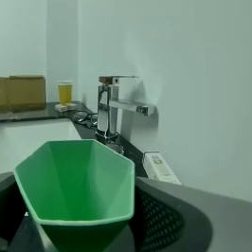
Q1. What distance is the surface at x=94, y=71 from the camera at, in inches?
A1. 23.9 in

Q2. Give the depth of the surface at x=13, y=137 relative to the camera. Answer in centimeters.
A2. 35.5 cm

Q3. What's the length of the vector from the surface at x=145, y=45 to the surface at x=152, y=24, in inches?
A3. 2.1 in

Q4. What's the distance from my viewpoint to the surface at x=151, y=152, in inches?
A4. 12.3 in

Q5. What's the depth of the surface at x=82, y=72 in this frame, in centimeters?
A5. 74.2 cm

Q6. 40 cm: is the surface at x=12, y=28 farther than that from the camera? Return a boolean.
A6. True

